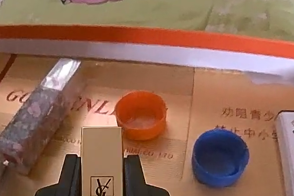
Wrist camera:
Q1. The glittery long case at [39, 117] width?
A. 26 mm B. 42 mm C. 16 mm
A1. A

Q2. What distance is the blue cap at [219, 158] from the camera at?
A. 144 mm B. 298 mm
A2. A

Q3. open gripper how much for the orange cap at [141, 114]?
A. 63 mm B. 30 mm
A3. B

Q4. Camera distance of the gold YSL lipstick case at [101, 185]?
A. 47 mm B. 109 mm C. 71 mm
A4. B

